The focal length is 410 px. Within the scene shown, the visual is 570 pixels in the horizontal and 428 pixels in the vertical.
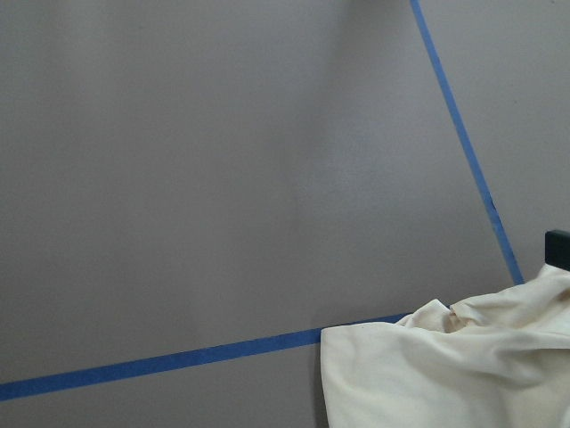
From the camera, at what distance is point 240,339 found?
0.953ft

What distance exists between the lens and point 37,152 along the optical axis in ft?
1.016

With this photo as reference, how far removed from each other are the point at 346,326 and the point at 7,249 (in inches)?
9.57

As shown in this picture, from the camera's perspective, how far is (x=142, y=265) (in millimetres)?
295

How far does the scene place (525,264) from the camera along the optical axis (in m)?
0.358

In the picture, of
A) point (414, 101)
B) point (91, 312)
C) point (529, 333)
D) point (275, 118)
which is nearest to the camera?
point (91, 312)

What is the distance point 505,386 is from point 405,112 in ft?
0.800

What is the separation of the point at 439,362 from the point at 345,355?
0.230ft

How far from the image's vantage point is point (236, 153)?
34.1 cm

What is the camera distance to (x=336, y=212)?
340 millimetres

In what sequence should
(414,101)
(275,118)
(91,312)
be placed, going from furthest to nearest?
(414,101) > (275,118) > (91,312)

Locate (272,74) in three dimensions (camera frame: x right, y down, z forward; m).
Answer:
(-0.012, -0.129, 0.376)

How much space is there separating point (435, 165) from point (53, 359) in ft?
1.099

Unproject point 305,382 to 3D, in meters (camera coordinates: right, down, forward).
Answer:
(0.014, 0.116, 0.289)

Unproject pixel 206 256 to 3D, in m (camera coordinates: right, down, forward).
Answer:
(-0.059, 0.029, 0.307)

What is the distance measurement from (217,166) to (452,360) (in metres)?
0.231

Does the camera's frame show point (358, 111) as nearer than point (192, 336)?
No

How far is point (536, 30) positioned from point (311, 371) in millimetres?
454

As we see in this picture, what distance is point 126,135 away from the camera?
328 millimetres

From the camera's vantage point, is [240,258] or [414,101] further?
[414,101]

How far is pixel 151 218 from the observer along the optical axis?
1.012 ft

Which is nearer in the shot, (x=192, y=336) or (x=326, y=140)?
(x=192, y=336)

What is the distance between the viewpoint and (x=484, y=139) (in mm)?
399
